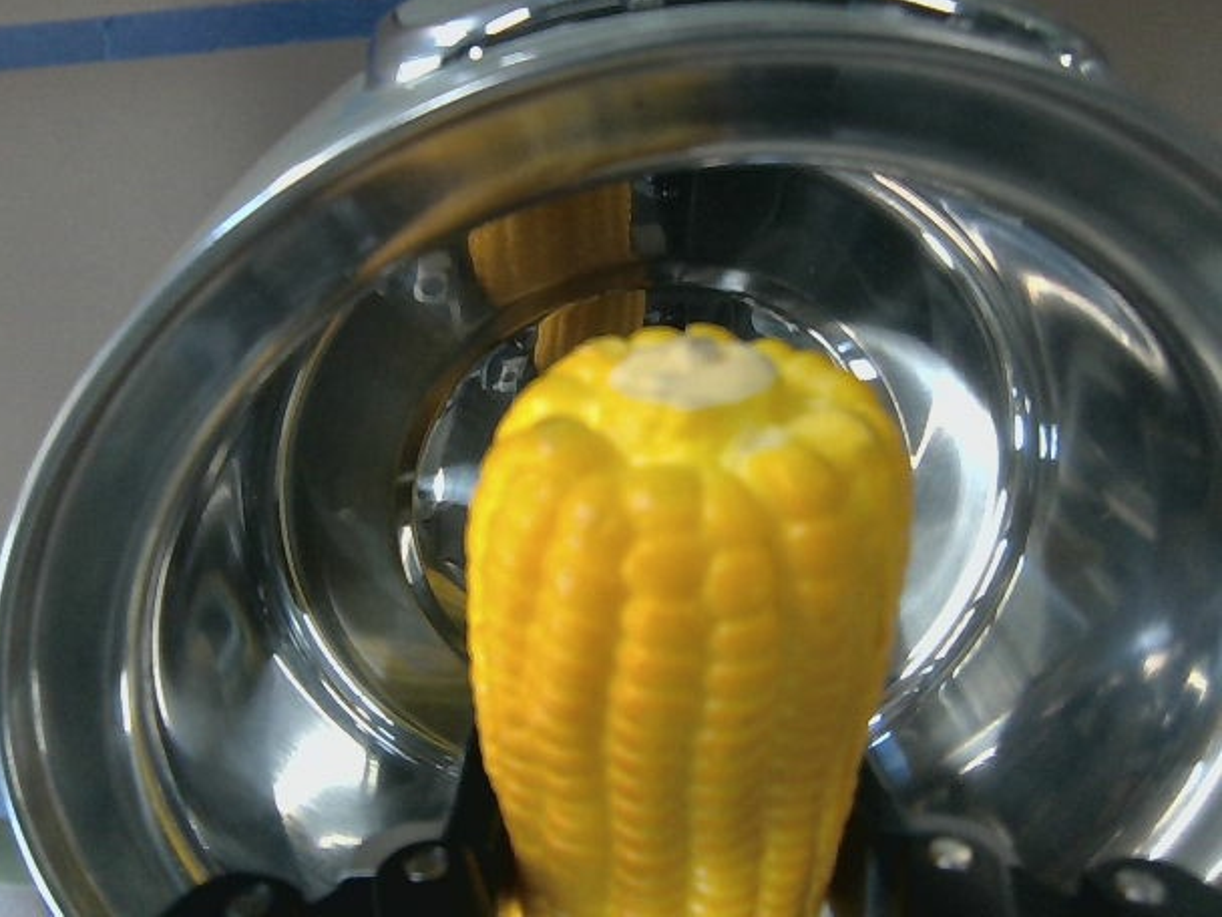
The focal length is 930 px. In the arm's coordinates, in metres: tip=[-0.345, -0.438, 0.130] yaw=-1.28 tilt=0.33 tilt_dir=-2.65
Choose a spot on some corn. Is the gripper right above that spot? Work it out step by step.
Corn: at (688, 529)
Going straight down, the gripper lands at: (593, 448)
Error right in the picture ≈ -0.003 m
Error up in the picture ≈ 0.070 m, after correcting for the viewing angle (in raw pixels, the point is below the landing spot)
Picture right, in the arm's axes = (cos(yaw), sin(yaw)) = (cos(-1.28), sin(-1.28)) = (0.287, -0.958)
Picture up, in the arm's axes = (-sin(yaw), cos(yaw)) = (0.958, 0.287)
Move = error right × picture right + error up × picture up = -0.003 × (0.287, -0.958) + 0.070 × (0.958, 0.287) = (0.066, 0.023) m
New position = tip + move = (-0.345, -0.438) + (0.066, 0.023) = (-0.279, -0.415) m
Length of the move = √(0.066² + 0.023²) = 0.070 m
Lined up (within 0.02 m)? 0.070 ≥ 0.02, so no
